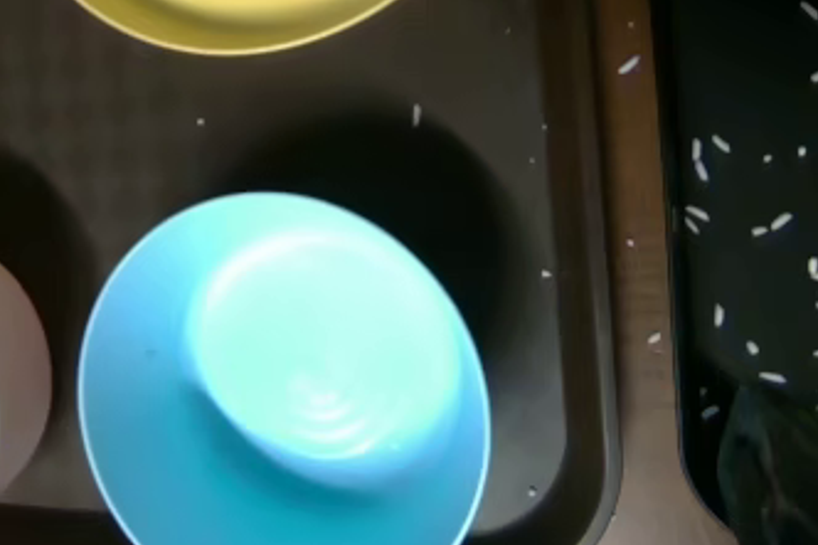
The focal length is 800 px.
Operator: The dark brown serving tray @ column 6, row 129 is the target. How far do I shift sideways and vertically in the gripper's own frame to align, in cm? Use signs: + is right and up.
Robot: [-11.8, -4.3]
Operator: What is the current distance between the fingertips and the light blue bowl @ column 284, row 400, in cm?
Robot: 17.6
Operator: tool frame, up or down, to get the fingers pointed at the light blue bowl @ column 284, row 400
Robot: down
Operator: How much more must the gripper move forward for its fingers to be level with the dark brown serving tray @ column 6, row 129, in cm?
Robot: 20.4
